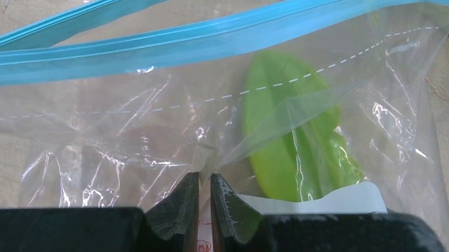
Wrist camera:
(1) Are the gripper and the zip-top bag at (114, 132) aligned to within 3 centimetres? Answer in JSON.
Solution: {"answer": false}
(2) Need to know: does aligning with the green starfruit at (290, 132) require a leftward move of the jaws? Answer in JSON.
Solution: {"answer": false}
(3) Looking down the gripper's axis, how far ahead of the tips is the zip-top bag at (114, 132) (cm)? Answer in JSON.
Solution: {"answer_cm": 4.6}
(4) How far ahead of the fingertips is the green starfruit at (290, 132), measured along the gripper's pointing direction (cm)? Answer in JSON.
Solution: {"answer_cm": 2.6}
